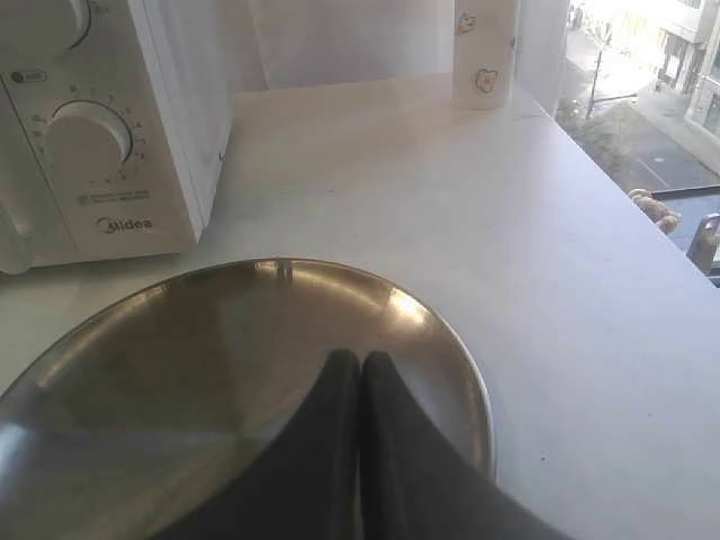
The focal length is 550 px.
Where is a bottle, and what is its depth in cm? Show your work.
Location: (487, 51)
Edge pixels: (454, 53), (515, 55)
Span in pixels = √((515 − 454)² + (55 − 53)²) = 61 px
Actual span ≈ 6.1 cm
Distance from the camera = focal length × actual span / span in pixels = 550 × 6.1 / 61 = 55.0 cm
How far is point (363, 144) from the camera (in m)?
0.550
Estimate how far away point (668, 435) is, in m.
0.267
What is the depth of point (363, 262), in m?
0.397
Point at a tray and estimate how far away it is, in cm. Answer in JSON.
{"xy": [125, 383], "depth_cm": 31.0}
